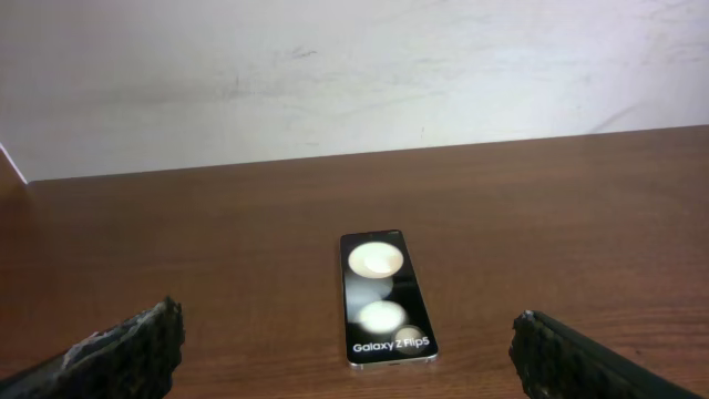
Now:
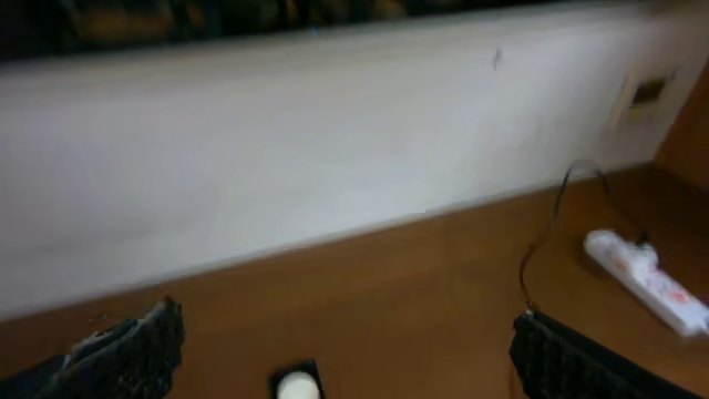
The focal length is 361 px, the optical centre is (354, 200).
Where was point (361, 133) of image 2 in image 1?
out of view
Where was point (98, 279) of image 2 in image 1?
[183, 142]
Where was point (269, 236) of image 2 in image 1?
[363, 123]
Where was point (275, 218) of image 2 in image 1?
[372, 98]
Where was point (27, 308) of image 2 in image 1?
[119, 164]
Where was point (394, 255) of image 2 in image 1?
[515, 161]
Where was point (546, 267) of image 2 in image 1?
out of view
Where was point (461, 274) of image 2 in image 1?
[613, 181]
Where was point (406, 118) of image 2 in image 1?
out of view
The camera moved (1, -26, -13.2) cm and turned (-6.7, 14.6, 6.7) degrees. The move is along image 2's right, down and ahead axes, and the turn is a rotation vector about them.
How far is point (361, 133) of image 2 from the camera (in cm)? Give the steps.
In image 1: out of view, so can't triangulate
Depth by eye ~ 63.2 cm
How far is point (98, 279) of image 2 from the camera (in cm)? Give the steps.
In image 1: (183, 142)
Lens distortion: small
With the camera's turn undone = (183, 142) rotated by (6.7, -14.6, -6.7) degrees = (35, 114)
Shift in y = 114 - 279 = -165 px
Pixels from centre = 114 - 200 = -86 px
Depth = (focal length * move down - pixels from centre * move ahead) / shift = (361 * (-26) - (-86) * (-13.2)) / (-165) = (-9386 - 1135.2) / (-165) = -10521.2 / (-165) = 63.8 cm
